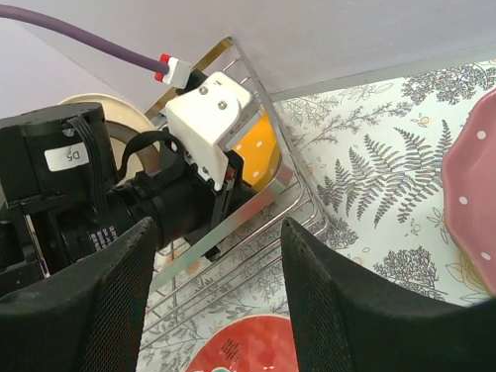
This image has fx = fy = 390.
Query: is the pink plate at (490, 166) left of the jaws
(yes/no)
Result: no
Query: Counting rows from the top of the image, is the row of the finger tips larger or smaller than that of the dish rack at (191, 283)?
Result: The row number is smaller for the finger tips.
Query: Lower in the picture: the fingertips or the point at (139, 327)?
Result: The point at (139, 327) is lower in the picture.
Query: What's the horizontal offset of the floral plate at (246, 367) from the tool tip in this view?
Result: It comes to 2.3 cm right.
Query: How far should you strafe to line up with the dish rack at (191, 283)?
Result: 3.5 cm left to line up with the dish rack at (191, 283).
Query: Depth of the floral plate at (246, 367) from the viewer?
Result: 34.2 cm from the camera.
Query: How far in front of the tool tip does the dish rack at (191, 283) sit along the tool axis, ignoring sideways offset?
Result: About 12.2 cm along the axis.
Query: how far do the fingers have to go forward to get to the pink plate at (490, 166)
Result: Around 9.6 cm forward.
